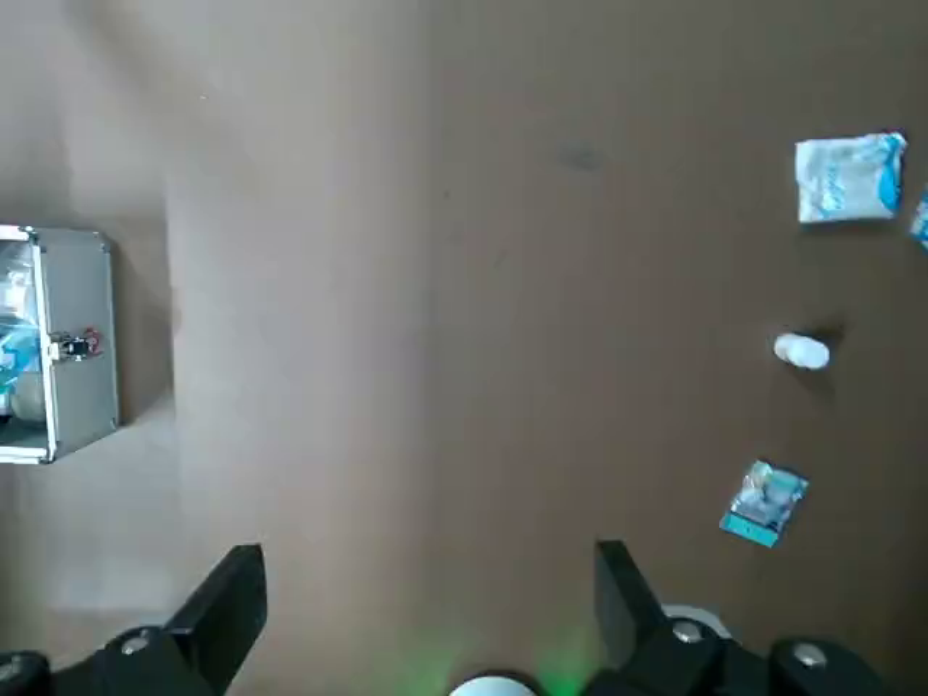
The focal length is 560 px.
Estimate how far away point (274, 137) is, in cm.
64.6
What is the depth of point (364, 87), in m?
0.63
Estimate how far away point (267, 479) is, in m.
0.72
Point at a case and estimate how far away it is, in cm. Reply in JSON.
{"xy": [60, 399], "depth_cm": 59.6}
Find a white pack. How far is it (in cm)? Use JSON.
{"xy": [848, 177], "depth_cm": 62.7}
